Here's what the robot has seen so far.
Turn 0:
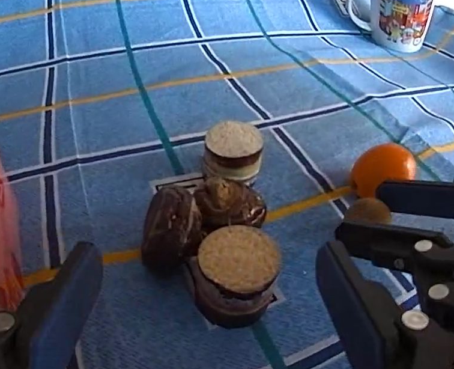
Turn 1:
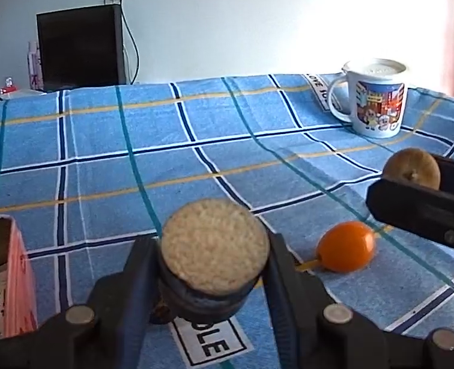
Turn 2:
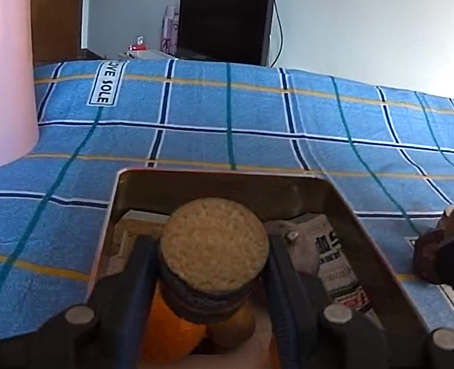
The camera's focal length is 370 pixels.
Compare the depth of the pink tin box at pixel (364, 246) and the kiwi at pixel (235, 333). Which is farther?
The pink tin box is the more distant one.
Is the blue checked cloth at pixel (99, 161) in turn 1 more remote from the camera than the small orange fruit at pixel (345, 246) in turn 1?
Yes.
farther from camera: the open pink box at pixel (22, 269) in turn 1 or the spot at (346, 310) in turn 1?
The more distant is the open pink box at pixel (22, 269) in turn 1.
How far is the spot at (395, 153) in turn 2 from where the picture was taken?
That's 17.4 inches.
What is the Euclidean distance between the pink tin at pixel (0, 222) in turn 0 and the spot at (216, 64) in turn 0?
Around 9.6 inches, point to point.
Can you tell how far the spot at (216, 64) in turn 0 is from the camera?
12.8 inches.
